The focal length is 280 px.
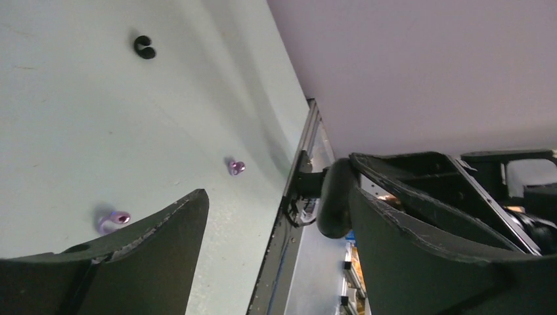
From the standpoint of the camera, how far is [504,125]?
30.64 inches

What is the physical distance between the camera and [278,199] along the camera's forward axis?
59.8 cm

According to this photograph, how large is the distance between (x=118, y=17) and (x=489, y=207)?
38.4 centimetres

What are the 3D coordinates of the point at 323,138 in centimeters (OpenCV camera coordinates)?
(13.9, -6.4, 92.1)

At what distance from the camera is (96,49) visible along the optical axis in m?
0.28

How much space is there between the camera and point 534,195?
26.7 cm

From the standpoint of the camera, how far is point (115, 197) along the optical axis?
0.924 feet

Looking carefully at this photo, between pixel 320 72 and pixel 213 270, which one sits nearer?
pixel 213 270

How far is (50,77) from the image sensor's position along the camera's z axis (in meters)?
0.24

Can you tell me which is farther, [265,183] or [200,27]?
[265,183]

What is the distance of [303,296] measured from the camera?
65.3 cm

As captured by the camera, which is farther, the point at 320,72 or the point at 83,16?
the point at 320,72

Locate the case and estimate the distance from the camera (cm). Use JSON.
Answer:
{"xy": [334, 197], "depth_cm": 18.5}

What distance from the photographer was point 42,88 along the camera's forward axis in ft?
0.77

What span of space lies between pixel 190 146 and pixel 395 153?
0.76 m

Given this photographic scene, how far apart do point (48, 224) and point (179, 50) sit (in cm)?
26.0

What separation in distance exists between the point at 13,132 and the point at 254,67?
1.367 ft

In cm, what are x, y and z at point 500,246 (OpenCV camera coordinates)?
(12.5, 5.0, 15.9)
